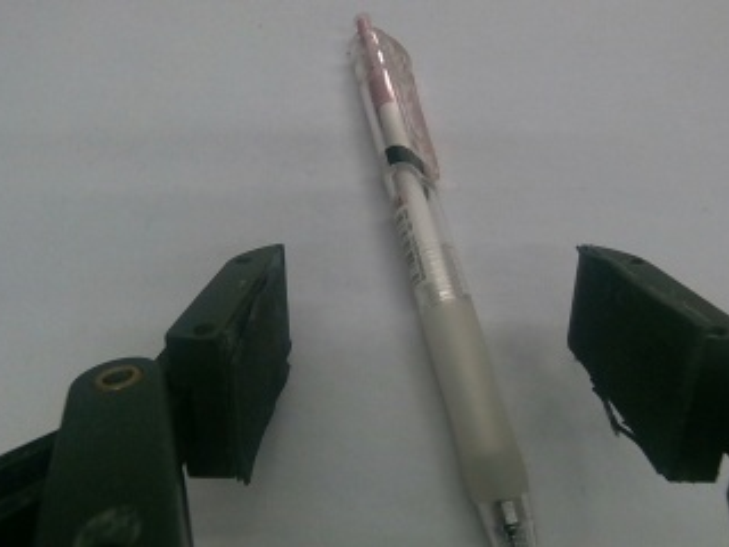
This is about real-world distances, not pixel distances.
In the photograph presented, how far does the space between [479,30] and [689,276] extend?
10.4cm

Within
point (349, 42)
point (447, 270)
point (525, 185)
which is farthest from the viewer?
point (349, 42)

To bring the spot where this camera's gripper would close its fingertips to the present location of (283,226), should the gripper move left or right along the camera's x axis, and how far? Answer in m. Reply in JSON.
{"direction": "left", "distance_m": 0.034}

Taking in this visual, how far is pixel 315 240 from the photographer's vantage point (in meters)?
0.127

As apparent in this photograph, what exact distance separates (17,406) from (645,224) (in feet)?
0.522

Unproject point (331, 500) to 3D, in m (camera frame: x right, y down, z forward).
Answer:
(-0.007, 0.046, 0.099)

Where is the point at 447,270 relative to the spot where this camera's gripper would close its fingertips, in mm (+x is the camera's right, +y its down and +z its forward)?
(6, -3, 5)

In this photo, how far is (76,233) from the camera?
12.5cm

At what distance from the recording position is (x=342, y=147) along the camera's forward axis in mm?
142

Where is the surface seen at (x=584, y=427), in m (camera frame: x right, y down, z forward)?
(0.049, 0.034, 0.108)

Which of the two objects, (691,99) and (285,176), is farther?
(691,99)

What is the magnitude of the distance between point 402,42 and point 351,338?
0.104 meters

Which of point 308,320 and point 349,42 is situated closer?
point 308,320

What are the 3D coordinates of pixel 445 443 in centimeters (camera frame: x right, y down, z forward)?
(1.7, 3.6, 10.6)

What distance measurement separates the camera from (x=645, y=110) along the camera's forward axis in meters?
0.153

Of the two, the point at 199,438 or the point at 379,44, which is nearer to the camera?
the point at 199,438

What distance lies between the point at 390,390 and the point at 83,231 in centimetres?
8.6

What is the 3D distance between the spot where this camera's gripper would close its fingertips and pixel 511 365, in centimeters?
2.9

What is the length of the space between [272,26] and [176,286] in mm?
97

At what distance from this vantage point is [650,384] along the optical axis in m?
0.073

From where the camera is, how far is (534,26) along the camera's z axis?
0.554 feet

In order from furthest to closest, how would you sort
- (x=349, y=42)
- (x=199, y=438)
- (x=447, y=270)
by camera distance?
(x=349, y=42) → (x=447, y=270) → (x=199, y=438)

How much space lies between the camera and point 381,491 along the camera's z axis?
10.1 centimetres

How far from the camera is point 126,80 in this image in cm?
15.0

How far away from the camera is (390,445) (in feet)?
0.344

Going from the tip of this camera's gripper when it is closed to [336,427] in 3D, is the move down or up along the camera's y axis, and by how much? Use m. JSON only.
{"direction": "down", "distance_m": 0.031}

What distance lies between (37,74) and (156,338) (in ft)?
0.320
